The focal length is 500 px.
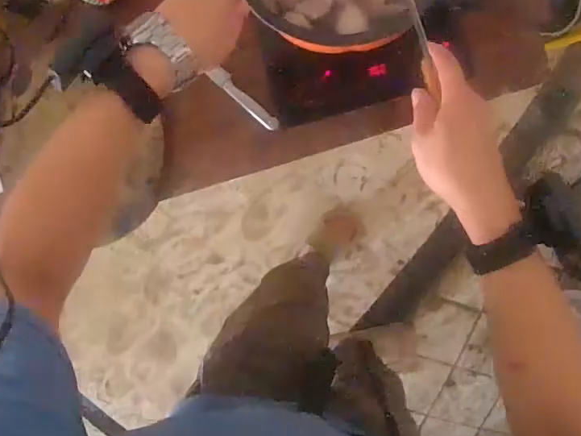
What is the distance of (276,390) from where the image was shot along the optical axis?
23.43 inches

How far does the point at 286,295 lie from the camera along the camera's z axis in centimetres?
90.9

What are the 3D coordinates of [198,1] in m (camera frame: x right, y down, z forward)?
(-0.086, -0.189, 0.405)

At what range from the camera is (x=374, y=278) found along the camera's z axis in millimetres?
1418

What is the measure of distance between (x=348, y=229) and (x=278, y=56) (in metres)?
0.703

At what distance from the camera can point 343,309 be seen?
143.4 cm

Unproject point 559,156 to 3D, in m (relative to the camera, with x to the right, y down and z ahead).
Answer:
(0.801, -0.163, 1.312)

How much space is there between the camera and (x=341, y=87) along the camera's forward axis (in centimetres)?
72.0

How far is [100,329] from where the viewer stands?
5.007ft

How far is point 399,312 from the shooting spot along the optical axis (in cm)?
143.7

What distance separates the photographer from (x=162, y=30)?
361 millimetres

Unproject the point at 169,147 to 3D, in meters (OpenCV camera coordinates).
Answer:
(-0.191, -0.106, 0.756)

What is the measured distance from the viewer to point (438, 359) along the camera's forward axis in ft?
4.855
